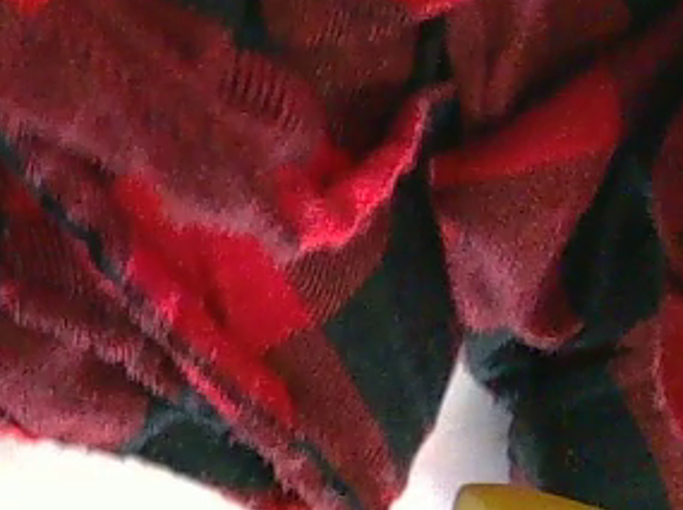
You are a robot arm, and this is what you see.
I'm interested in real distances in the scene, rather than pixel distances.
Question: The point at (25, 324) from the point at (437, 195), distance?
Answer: 6.5 cm

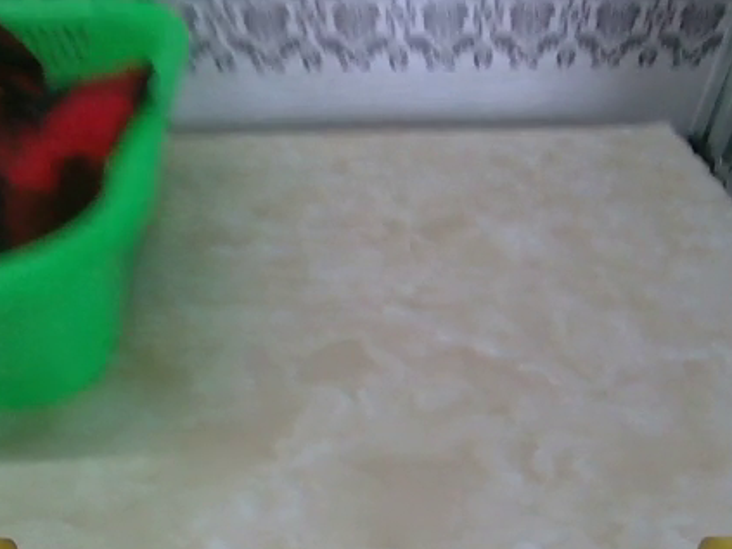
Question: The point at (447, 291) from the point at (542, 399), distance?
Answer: 8.0 cm

